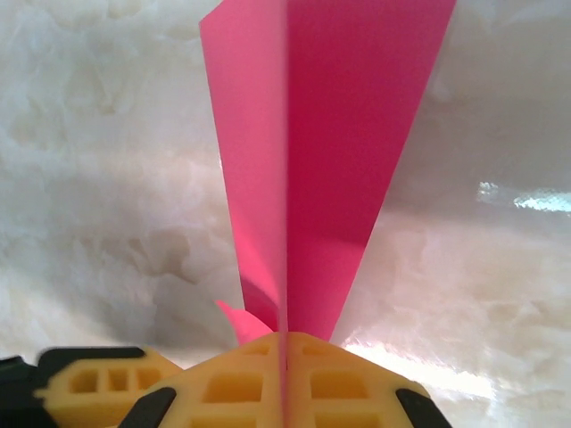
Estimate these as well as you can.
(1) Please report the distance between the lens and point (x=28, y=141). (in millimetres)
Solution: I'd say 199 mm.
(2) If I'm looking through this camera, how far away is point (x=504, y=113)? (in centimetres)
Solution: Maybe 11.4 cm.
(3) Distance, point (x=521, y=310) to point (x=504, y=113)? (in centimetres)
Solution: The distance is about 6.9 cm.
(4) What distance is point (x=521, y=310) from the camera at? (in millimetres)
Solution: Depth: 123 mm.
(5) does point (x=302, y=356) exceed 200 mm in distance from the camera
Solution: no
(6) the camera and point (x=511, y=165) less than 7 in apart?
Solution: yes
